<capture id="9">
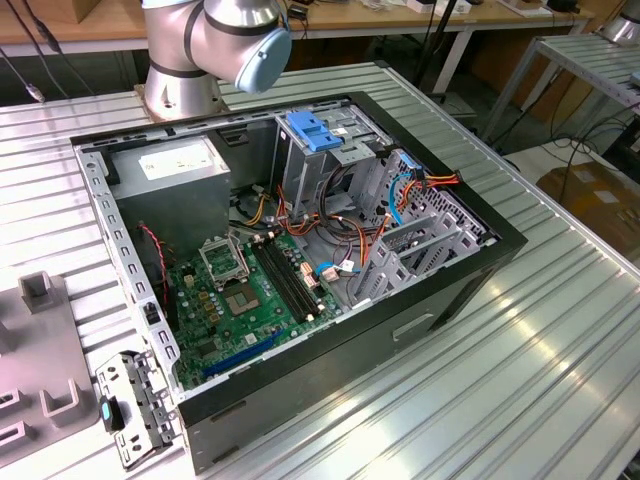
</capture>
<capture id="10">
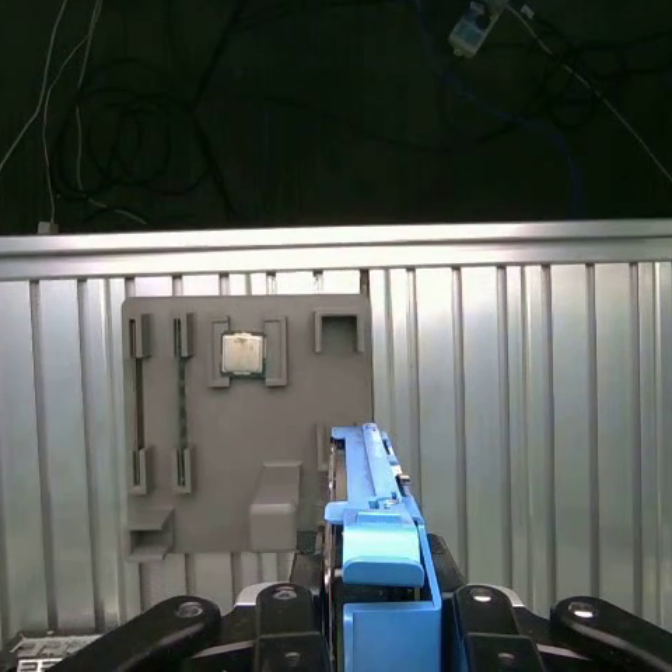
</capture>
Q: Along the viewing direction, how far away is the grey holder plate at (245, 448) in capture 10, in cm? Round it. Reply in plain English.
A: The distance between the camera and the grey holder plate at (245, 448) in capture 10 comes out to 47 cm.
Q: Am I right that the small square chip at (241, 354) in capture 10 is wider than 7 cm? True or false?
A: False.
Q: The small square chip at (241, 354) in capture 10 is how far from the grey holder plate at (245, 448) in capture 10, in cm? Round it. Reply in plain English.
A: The Euclidean distance from the grey holder plate at (245, 448) in capture 10 to the small square chip at (241, 354) in capture 10 measures 8 cm.
